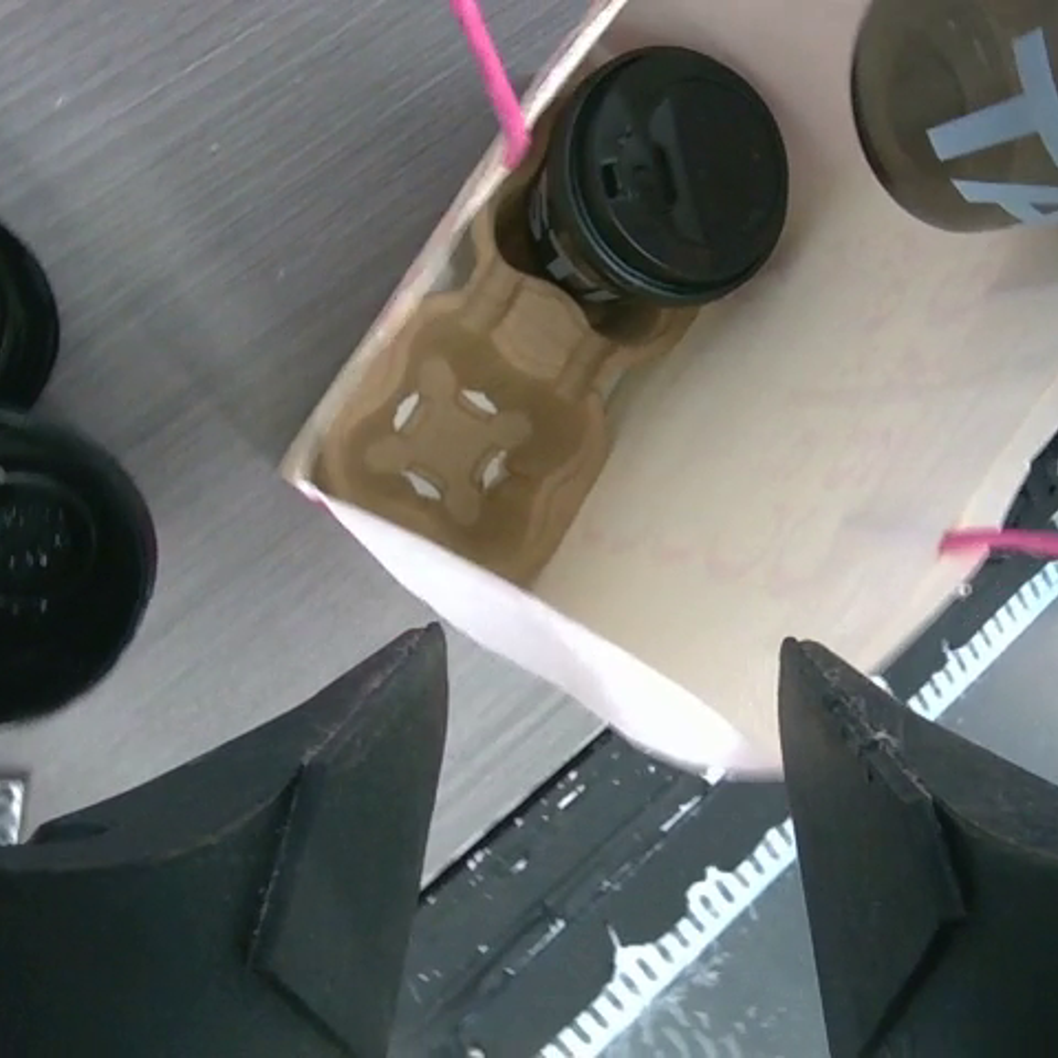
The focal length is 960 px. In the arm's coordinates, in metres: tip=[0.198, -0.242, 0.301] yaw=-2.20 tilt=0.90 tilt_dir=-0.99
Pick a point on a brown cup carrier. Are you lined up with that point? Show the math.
Brown cup carrier: pixel (466, 446)
Where the gripper would land if lowered straight down: (352, 543)
Offset right in the picture ≈ 0.045 m
Offset up in the picture ≈ 0.042 m
Picture right, in the arm's axes = (cos(yaw), sin(yaw)) = (cos(-2.20), sin(-2.20)) = (-0.589, -0.808)
Picture up, in the arm's axes = (-sin(yaw), cos(yaw)) = (0.808, -0.589)
Move = offset right × picture right + offset up × picture up = 0.045 × (-0.589, -0.808) + 0.042 × (0.808, -0.589) = (0.007, -0.061) m
Goal = tip + move = (0.198, -0.242) + (0.007, -0.061) = (0.205, -0.303) m
Length of the move = √(0.007² + (-0.061)²) = 0.061 m
Lined up (within 0.02 m)? 0.061 ≥ 0.02, so no
